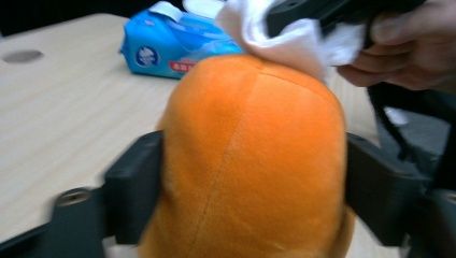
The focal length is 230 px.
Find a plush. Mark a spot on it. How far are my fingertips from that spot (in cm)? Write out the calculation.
Where the fingertips would meet: at (247, 144), depth ~ 11.4 cm
Plush: at (251, 204), depth ~ 7.2 cm
Ahead = object depth - fingertip depth = 7.2 - 11.4 = -4.2 cm
Right of the fingertips ~ -0.2 cm
Down from the fingertips ~ 1.6 cm
Straight-line distance = sqrt(ahead**2 + right**2 + down**2) = sqrt((-4.2)**2 + (-0.2)**2 + 1.6**2) = 4.5 cm
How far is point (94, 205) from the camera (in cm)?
5.9
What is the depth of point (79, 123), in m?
0.25
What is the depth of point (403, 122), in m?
1.40
